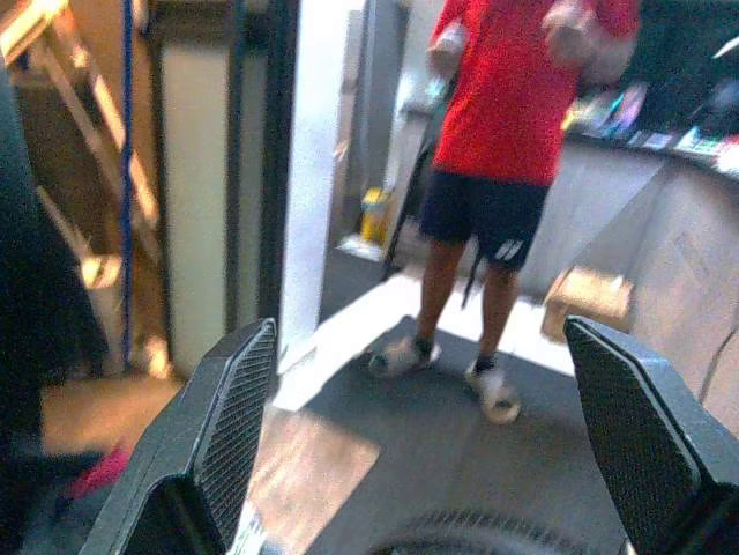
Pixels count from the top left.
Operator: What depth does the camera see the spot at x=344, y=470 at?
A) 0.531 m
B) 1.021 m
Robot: B)
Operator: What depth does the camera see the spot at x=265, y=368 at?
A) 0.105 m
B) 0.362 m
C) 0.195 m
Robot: A)
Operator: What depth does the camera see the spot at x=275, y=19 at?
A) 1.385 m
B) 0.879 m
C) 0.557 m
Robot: B)
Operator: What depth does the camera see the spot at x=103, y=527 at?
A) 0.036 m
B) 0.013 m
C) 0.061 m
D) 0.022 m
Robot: C)
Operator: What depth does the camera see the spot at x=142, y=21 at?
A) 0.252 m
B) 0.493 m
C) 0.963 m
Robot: C)
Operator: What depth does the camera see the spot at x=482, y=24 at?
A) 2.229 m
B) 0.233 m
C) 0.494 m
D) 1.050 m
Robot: D)
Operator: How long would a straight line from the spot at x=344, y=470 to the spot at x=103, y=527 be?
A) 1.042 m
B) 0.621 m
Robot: A)
